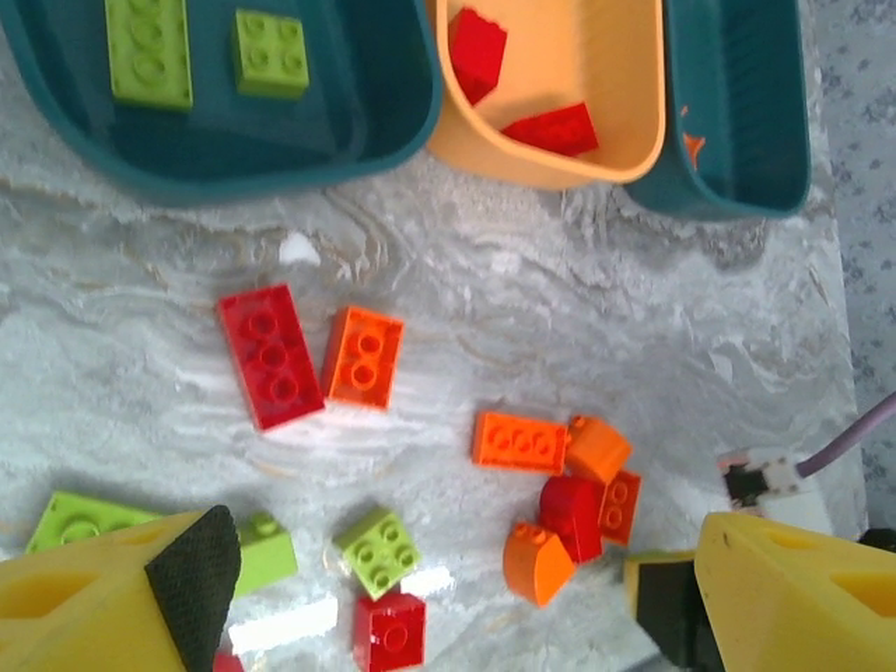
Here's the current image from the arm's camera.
Facing the same way as the lens, would the untouched red lego near (259, 318) be off to your right or left? Answer in JSON.
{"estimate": "left"}
Which thirds line could the lime brick near (147, 38) reach without crossing the centre of the frame: right or left? Answer in JSON.
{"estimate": "left"}
